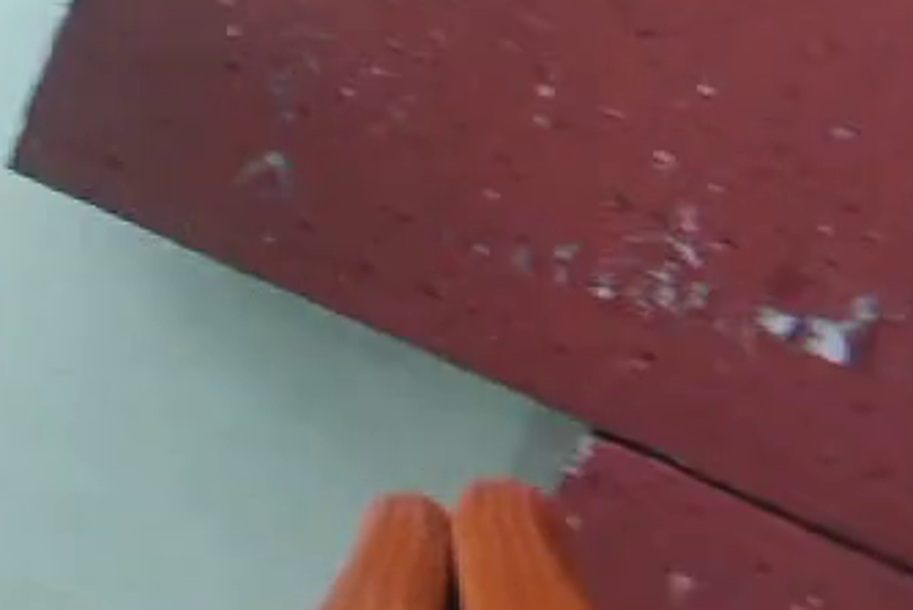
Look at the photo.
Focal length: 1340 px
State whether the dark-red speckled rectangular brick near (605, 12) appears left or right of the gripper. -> right
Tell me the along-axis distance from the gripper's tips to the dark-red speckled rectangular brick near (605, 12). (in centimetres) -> 10.6
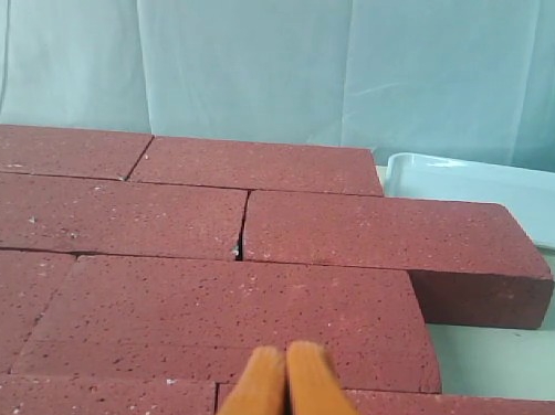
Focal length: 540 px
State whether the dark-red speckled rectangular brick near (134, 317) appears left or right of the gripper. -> left
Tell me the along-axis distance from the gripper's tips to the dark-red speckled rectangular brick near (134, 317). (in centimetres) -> 19.8
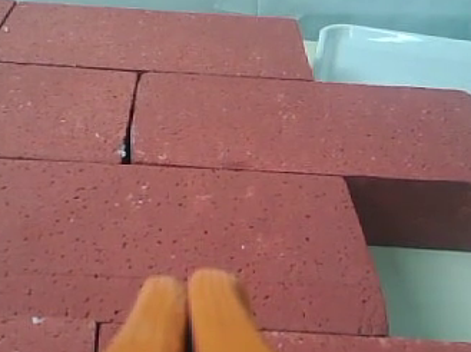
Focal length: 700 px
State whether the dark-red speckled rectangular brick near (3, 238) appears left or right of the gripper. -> left
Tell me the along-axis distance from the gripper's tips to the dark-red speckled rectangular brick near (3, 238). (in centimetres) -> 19.8
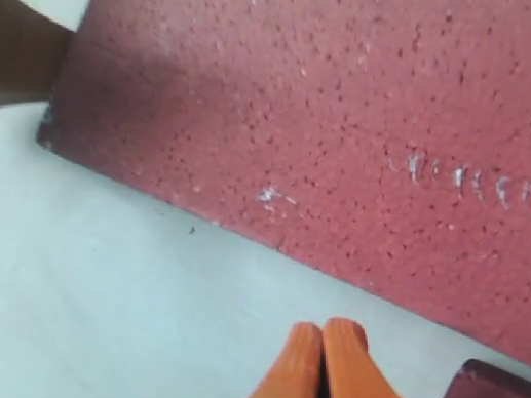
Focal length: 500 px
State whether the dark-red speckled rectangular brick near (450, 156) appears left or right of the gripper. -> right
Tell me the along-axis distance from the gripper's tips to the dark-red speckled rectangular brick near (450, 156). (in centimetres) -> 5.0
